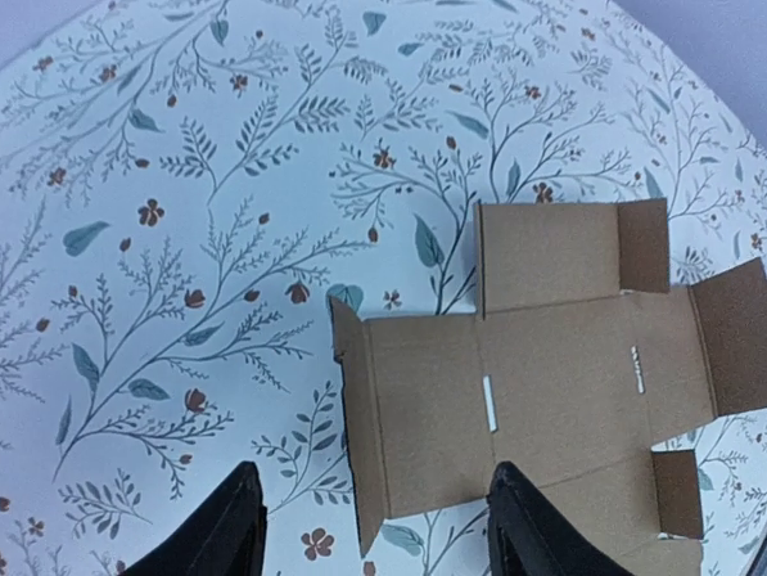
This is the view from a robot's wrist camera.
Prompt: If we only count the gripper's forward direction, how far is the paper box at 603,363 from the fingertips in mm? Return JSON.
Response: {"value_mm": 126}

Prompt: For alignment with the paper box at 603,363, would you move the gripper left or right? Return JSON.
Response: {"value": "right"}

